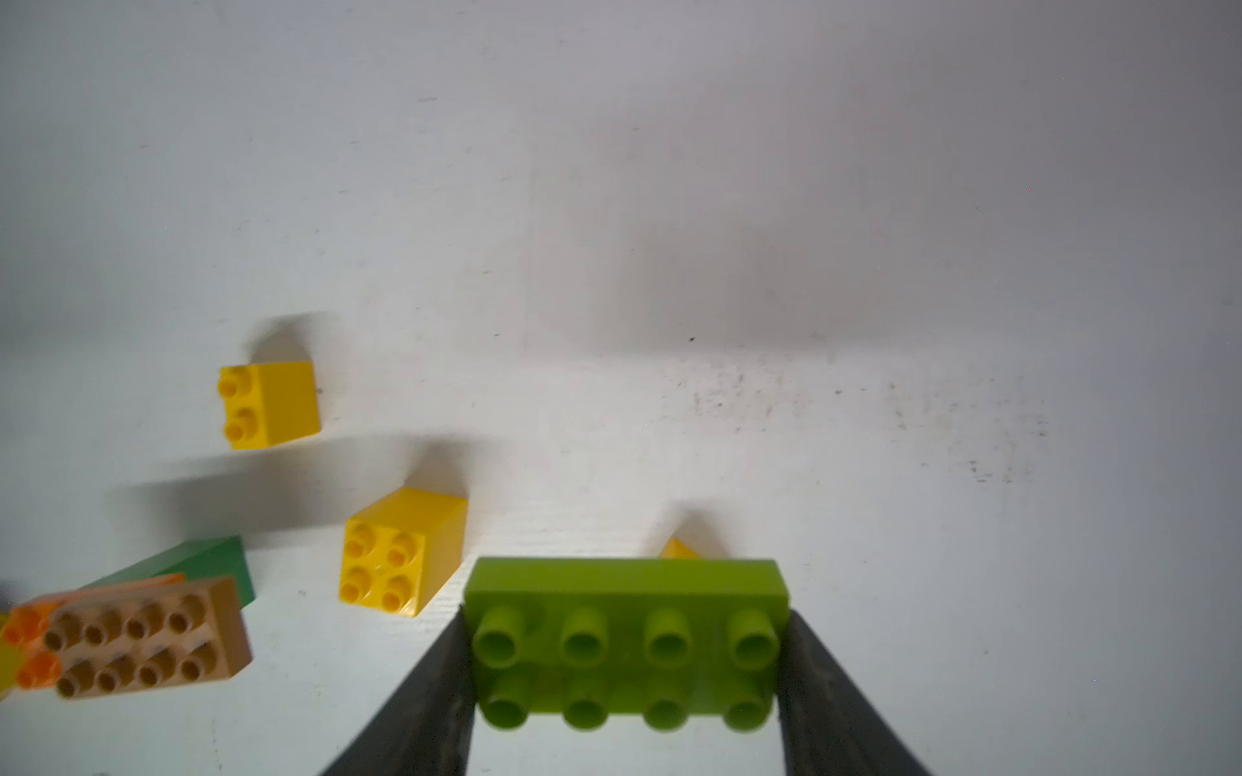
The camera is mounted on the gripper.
> If a curtain were drawn across the photo starting from the right edge, would the brown lego brick seen at x=157, y=637 be hidden before the centre is?
no
> If a laser dot intended for the brown lego brick seen at x=157, y=637 fell on the lime oblong brick seen at x=597, y=637, would the dot be off to the left or right of where it should be?
right
